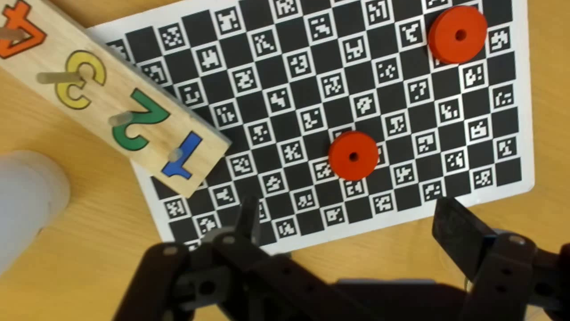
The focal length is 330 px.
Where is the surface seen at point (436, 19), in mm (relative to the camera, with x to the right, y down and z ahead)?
(101, -96, 220)

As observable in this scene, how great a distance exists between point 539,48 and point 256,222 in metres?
0.252

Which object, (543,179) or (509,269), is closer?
(509,269)

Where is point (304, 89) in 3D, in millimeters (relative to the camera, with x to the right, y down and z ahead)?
(13, -52, 235)

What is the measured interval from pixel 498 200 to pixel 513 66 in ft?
0.380

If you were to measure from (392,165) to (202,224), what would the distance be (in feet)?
0.514

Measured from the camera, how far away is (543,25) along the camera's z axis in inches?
9.36

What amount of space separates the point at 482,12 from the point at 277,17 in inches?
5.56

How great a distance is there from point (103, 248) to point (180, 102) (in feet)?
0.506

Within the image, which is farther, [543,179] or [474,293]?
[543,179]

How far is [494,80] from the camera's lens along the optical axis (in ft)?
0.780

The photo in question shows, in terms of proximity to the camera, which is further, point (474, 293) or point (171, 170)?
point (171, 170)

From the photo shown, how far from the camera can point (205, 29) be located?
22.2 centimetres

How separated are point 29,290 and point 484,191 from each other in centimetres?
40.2

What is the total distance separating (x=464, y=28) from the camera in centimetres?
21.8

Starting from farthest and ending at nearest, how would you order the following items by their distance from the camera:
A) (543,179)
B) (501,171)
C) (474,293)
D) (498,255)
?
(543,179)
(501,171)
(498,255)
(474,293)

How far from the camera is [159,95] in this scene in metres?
0.219

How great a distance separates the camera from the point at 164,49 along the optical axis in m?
0.225

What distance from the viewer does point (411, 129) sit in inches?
9.66

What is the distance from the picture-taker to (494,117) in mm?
245

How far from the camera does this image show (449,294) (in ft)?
0.298

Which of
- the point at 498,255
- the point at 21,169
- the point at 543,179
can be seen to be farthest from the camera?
the point at 543,179

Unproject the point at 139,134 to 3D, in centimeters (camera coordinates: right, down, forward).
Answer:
(-10.2, -2.0, 22.7)
